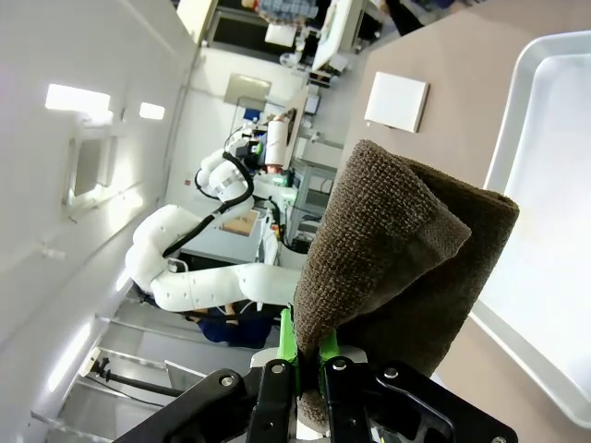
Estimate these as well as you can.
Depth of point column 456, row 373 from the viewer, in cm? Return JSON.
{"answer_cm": 38.3}
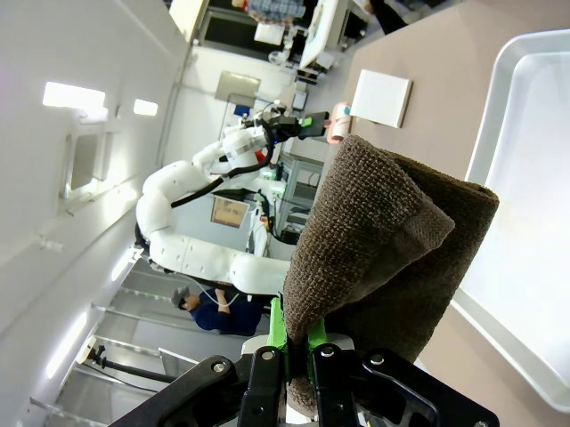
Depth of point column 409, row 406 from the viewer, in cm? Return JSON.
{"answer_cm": 8.1}
